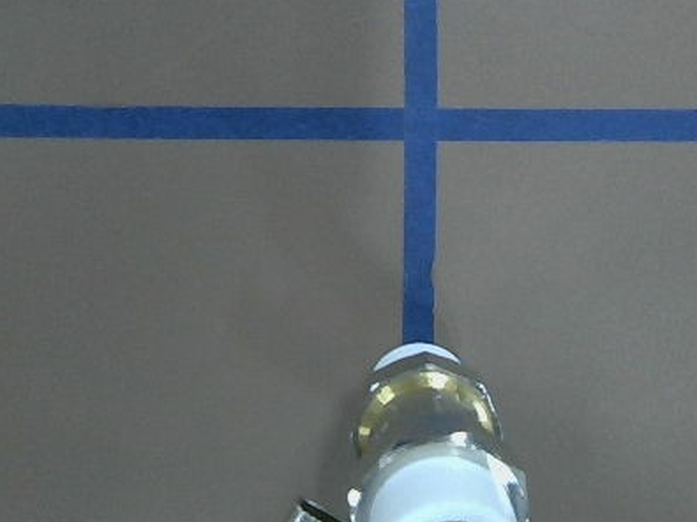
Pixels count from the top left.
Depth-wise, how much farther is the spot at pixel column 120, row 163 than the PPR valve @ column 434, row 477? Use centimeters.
It's 7.9 cm farther away.
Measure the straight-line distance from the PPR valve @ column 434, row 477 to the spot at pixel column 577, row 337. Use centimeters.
roughly 10.0 cm
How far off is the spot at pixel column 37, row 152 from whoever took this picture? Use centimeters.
Looks like 25.1 cm.
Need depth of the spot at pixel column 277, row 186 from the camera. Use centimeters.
Somewhere near 24.9 cm.
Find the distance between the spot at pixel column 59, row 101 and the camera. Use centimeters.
Depth: 24.8 cm.
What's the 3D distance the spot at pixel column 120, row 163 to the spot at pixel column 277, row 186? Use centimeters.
roughly 4.8 cm
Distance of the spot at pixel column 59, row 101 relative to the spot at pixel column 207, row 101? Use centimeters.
About 4.5 cm.
